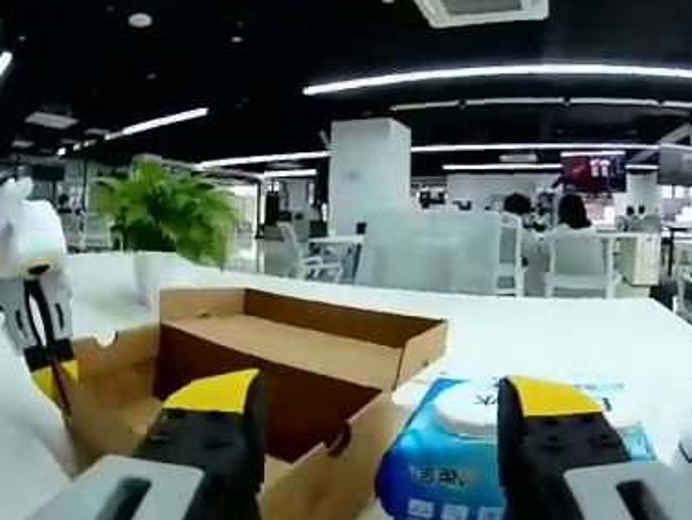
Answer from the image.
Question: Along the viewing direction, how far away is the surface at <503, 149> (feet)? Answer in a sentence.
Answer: The camera is 15.7 feet from the surface at <503, 149>.

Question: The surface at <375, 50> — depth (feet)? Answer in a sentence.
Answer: The camera is 10.8 feet from the surface at <375, 50>.

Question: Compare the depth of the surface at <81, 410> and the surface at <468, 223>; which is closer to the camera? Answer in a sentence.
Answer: The closer one is the surface at <81, 410>.

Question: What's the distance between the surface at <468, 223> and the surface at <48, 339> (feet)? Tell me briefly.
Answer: Straight line: 3.6 feet.

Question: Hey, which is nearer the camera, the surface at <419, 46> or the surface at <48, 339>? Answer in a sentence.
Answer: The nearer one is the surface at <48, 339>.

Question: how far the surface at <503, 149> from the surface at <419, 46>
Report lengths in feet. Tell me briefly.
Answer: 7.4 feet or so.

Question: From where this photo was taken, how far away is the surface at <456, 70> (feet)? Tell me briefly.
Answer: Somewhere near 11.3 feet.

